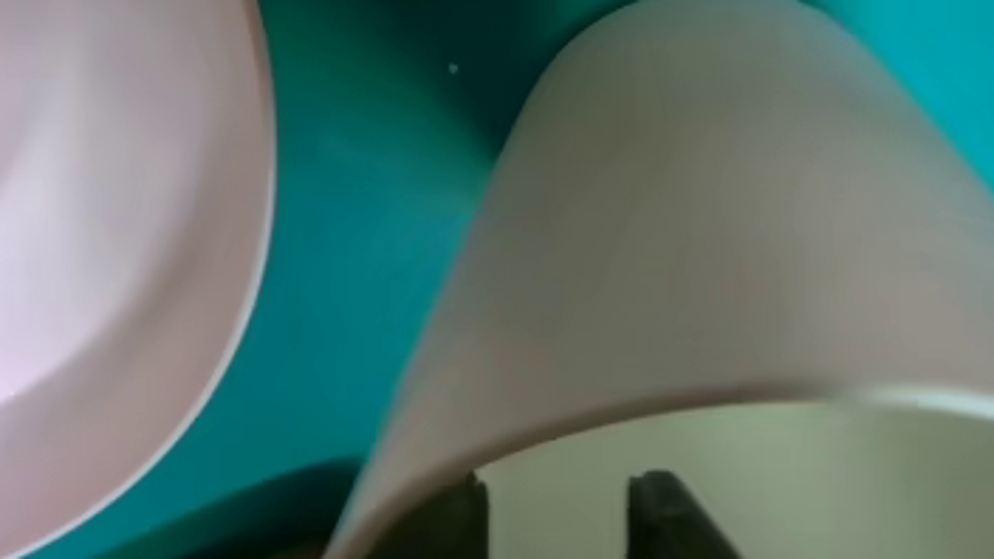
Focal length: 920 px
In which direction and by how much should the end effector translate sideways to align with the small white cup at (752, 207)?
1.8 centimeters right

Determine, in the wrist camera frame, whether the TCP must shift up or down to point straight at the small white cup at (752, 207).
up

